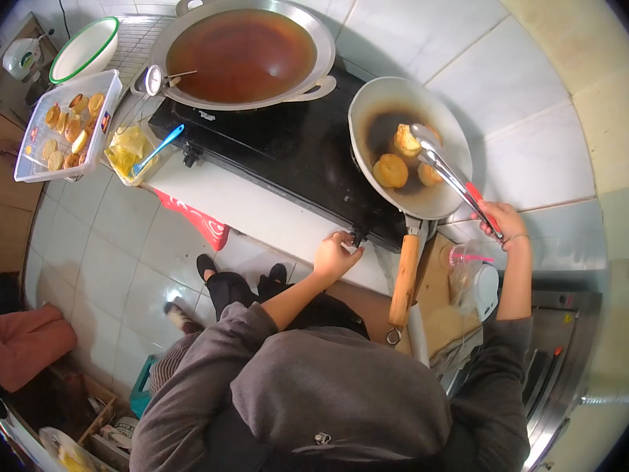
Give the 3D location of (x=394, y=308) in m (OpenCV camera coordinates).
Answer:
(0.127, 0.114, 0.356)

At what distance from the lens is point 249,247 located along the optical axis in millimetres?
1192

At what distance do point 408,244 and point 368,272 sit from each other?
21.5cm

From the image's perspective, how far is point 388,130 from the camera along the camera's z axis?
46.7 cm

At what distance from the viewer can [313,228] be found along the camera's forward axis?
0.54 m

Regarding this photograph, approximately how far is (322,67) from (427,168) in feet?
0.97

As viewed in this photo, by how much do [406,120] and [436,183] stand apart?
0.526ft

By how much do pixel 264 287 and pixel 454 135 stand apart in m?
1.02

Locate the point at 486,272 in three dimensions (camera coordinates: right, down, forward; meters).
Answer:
(0.565, 0.123, 0.641)

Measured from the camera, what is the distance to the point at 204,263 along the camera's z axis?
1.12 metres

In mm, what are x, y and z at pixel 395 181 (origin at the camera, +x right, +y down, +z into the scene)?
(154, -103, 437)

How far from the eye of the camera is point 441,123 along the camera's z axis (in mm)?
469

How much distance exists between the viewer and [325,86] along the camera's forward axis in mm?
333

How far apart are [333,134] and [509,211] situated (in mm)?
411

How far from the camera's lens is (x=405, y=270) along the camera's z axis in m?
0.37

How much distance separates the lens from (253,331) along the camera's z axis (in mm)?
306

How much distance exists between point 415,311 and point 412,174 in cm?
34.5

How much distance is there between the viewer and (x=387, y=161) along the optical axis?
428 millimetres
